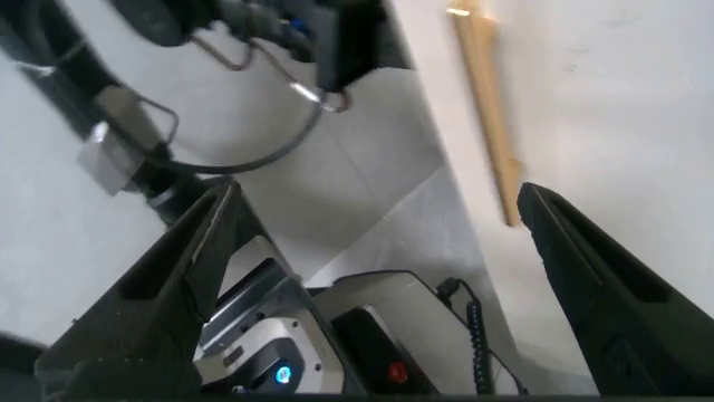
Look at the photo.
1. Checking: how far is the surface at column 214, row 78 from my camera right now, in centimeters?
About 66.4 centimeters from the camera.
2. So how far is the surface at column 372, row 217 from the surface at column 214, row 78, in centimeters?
Somewhere around 53.9 centimeters.
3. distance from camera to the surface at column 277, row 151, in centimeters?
Looks like 80.3 centimeters.
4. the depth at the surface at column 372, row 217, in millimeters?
The depth is 1020 millimeters.
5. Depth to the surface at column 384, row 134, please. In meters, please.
Its depth is about 0.910 meters.
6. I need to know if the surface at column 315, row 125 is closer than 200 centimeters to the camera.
Yes
